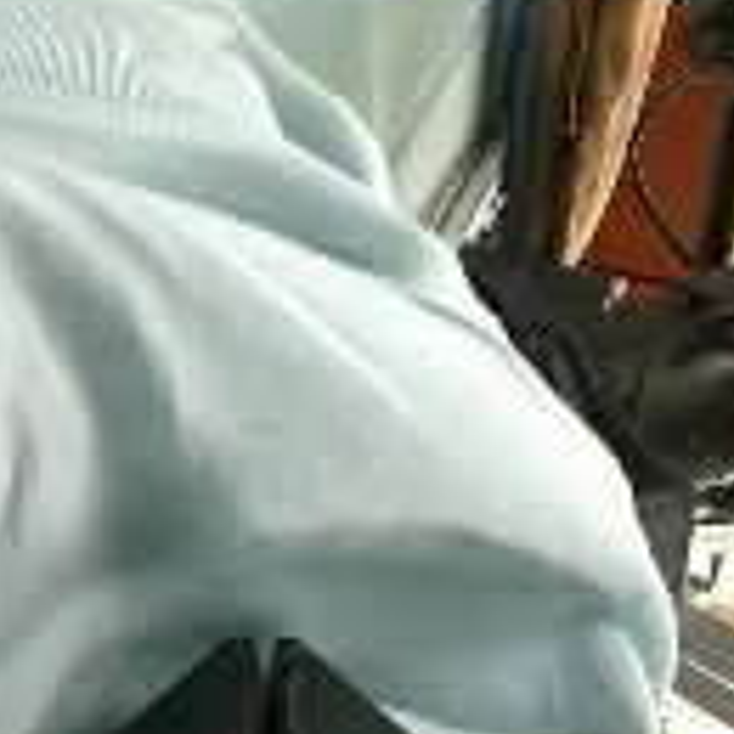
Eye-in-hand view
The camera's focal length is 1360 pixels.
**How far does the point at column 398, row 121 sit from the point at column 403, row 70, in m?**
approx 0.021 m

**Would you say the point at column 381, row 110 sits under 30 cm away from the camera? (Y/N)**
N

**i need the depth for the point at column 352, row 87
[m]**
I'd say 0.457 m.

